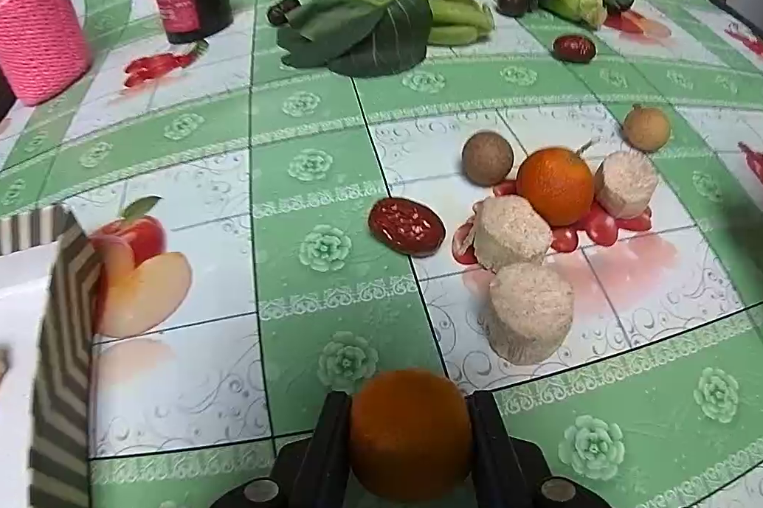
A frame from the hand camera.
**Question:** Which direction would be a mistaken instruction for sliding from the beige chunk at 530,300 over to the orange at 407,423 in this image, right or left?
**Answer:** right

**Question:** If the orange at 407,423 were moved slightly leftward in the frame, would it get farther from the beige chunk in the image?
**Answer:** yes

